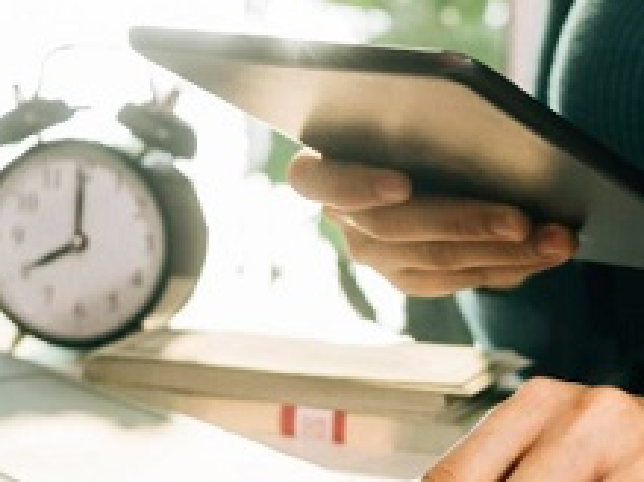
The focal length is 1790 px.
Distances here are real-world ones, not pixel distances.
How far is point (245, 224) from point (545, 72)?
225cm

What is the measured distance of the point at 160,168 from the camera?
1186mm

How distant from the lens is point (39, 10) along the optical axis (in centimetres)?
379

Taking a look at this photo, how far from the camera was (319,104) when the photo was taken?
81 centimetres

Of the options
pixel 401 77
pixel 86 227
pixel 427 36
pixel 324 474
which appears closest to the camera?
pixel 401 77

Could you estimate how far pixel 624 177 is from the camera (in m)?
0.72

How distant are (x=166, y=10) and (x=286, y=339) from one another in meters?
2.70

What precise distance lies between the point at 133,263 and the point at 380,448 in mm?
260

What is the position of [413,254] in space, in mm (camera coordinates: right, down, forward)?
(53, 8, 1031)

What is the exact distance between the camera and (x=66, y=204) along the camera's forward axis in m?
1.20

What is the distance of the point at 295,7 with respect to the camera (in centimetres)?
361

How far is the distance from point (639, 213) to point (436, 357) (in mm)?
252

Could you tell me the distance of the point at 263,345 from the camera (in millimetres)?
1076

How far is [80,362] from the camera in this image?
112 centimetres

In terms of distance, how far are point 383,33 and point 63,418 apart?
2585mm

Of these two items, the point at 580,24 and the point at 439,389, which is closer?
the point at 439,389

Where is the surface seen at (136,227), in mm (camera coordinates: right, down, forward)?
(-120, -8, 1169)

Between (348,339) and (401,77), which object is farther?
(348,339)

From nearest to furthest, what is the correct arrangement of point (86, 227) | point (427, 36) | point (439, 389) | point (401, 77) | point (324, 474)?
point (401, 77) < point (324, 474) < point (439, 389) < point (86, 227) < point (427, 36)

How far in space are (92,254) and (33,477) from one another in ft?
1.24

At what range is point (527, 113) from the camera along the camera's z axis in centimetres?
65

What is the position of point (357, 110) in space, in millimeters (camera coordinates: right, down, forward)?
(16, -58, 793)

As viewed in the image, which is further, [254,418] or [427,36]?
[427,36]
